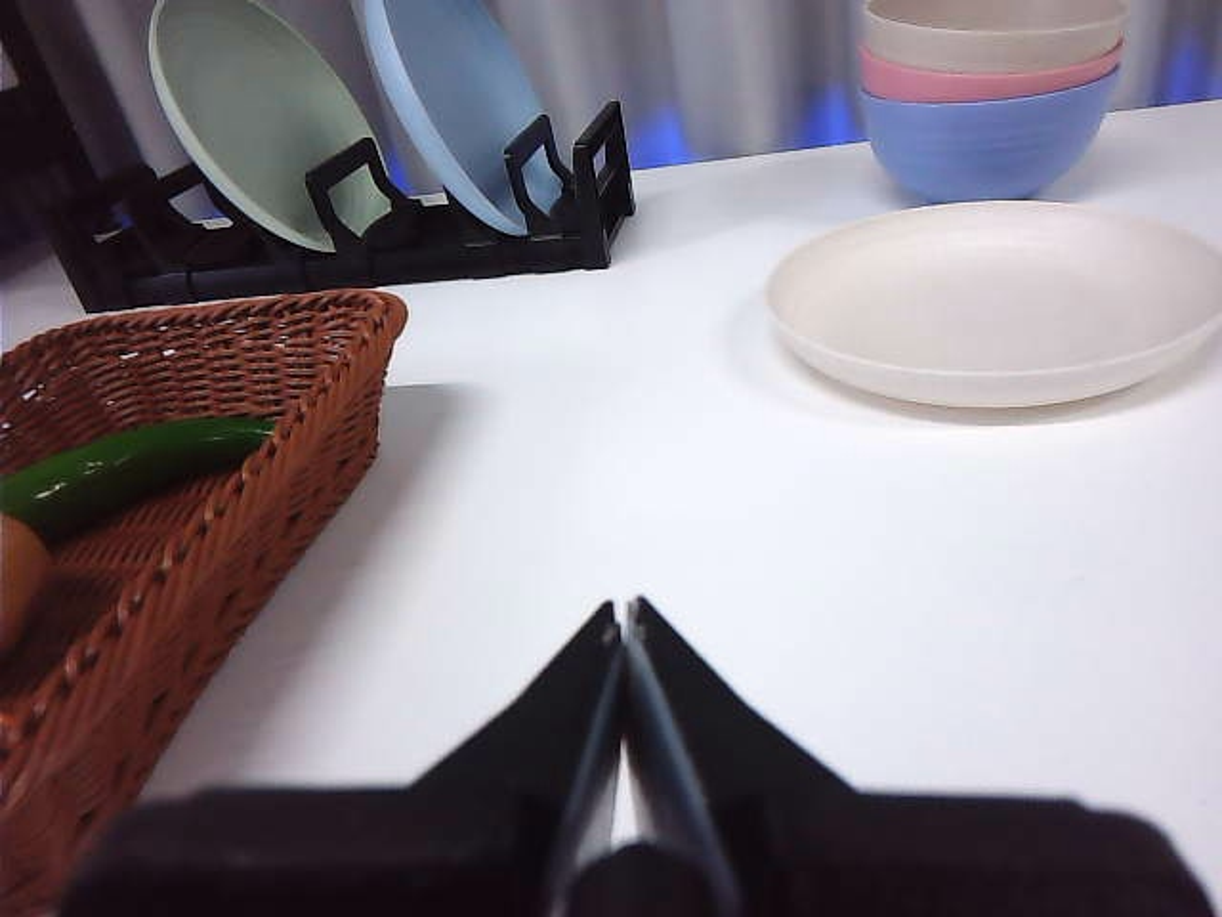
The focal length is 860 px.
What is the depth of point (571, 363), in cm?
45.9
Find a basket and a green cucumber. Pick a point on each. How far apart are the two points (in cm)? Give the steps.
Basket: at (249, 497), depth: about 27.0 cm
Green cucumber: at (125, 474), depth: about 35.3 cm
Gap across the image: about 8.6 cm
Depth gap = 35.3 - 27.0 = 8.3 cm
Distance = sqrt(gap across the image^2 + depth gap^2) = sqrt(8.6^2 + 8.3^2) = 12.0 cm
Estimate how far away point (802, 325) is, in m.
0.429
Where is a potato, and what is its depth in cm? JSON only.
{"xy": [14, 581], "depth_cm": 27.3}
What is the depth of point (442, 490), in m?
0.372
